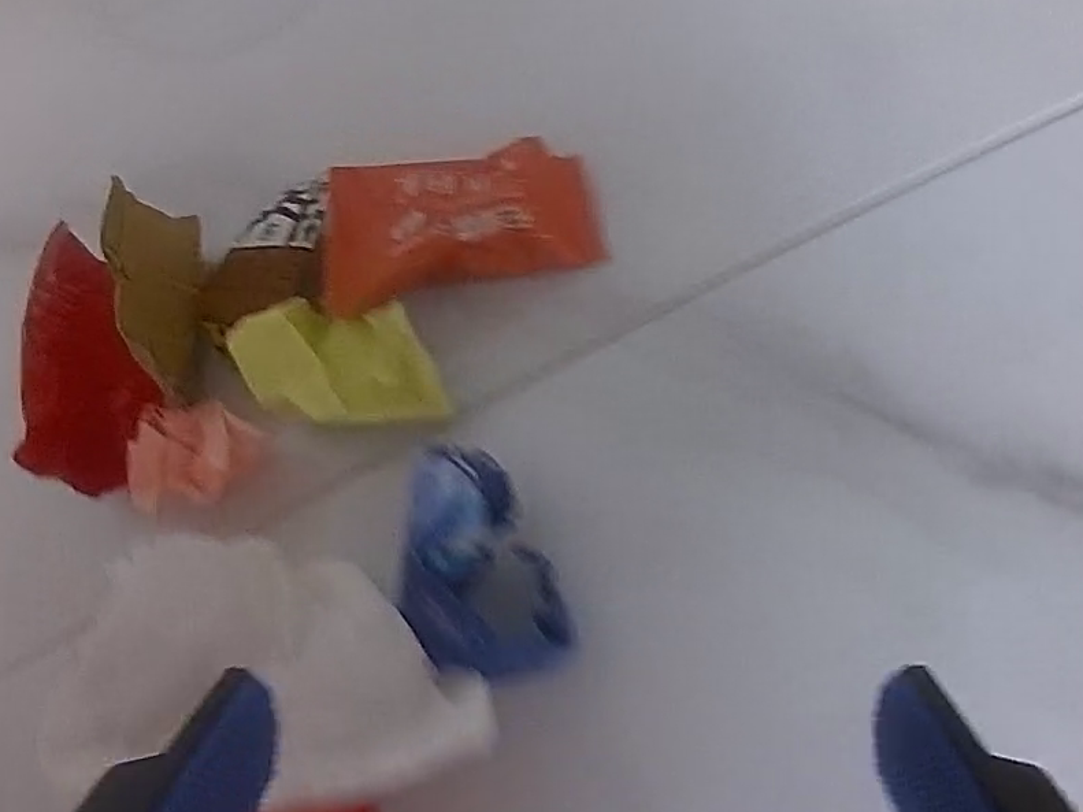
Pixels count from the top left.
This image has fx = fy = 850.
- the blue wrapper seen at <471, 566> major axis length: 0.05 meters
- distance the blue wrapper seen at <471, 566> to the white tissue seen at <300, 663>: 0.04 meters
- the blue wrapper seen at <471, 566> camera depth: 0.18 meters
